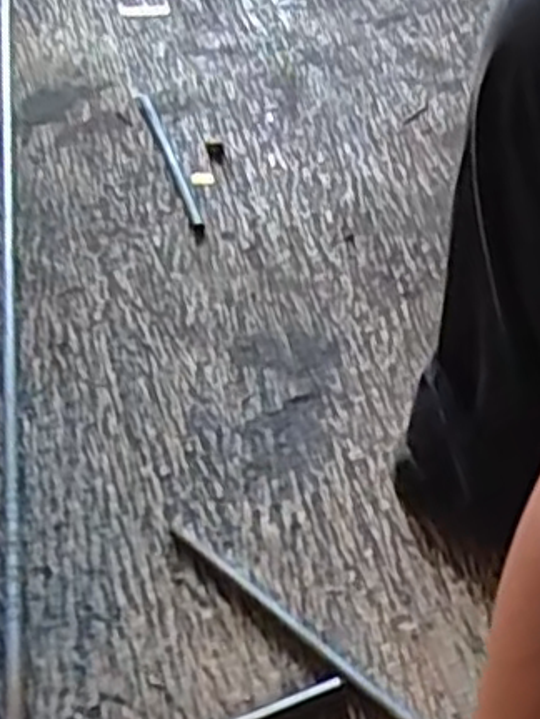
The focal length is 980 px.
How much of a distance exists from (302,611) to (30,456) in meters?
0.264

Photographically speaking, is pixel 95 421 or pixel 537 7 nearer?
pixel 537 7

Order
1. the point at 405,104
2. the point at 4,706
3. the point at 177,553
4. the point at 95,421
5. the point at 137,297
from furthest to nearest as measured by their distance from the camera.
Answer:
the point at 405,104 > the point at 137,297 > the point at 95,421 > the point at 177,553 > the point at 4,706

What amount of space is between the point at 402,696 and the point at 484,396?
0.250 metres

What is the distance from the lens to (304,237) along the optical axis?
3.120 ft

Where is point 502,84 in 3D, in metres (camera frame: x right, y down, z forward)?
(0.088, -0.104, 0.363)

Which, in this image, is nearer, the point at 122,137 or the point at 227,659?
the point at 227,659

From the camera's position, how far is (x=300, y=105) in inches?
43.16

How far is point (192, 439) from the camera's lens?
801 mm

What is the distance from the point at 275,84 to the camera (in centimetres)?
114.0

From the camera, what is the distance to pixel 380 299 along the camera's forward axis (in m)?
0.885

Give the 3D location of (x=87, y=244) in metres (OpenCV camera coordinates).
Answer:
(-0.173, -0.110, 0.972)

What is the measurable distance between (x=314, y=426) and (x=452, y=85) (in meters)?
0.507

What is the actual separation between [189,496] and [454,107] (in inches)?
21.80

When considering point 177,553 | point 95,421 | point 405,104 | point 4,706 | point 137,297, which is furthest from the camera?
point 405,104

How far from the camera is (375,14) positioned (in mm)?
1241

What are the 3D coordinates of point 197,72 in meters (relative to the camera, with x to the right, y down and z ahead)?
(-0.082, -0.336, 1.171)

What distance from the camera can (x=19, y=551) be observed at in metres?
0.741

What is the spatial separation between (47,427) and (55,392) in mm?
38

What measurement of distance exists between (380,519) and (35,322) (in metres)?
0.379

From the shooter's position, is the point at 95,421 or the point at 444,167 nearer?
the point at 95,421

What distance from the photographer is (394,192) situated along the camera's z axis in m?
0.985

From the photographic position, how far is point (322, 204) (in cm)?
98.2
